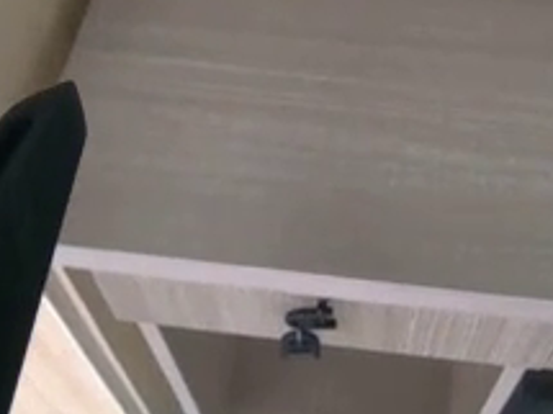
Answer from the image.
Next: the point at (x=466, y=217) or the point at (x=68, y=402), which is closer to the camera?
point at (x=466, y=217)
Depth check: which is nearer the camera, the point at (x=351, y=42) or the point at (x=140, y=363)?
point at (x=351, y=42)
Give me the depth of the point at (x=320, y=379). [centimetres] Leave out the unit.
97.2
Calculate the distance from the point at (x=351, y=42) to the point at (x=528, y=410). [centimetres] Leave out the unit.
70.8
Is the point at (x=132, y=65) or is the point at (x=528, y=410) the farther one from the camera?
point at (x=528, y=410)
